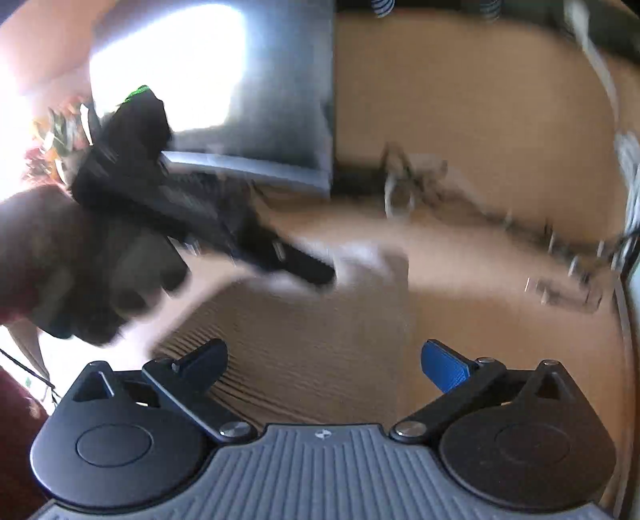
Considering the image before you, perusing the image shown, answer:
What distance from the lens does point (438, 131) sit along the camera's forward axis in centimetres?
36.3

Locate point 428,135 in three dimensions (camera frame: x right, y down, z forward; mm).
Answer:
(143, -200, 376)

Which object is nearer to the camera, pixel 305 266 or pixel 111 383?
pixel 111 383

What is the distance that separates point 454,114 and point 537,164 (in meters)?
0.13

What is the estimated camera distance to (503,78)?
0.27 metres

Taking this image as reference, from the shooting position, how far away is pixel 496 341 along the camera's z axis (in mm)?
233

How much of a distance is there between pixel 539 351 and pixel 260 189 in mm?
465

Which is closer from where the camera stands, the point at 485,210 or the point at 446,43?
the point at 446,43

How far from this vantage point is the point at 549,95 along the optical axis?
0.24 m

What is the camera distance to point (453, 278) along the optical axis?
30.0 centimetres

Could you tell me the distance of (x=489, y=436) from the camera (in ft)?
0.16

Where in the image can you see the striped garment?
[303,340]

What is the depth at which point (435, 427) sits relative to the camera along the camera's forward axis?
57 mm

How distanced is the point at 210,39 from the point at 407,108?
28.7 cm

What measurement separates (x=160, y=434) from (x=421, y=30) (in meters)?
0.46

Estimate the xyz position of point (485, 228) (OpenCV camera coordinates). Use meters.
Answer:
(0.217, -0.066, 0.366)

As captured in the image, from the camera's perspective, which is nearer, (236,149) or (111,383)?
(111,383)

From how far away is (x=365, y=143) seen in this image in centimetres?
44.4
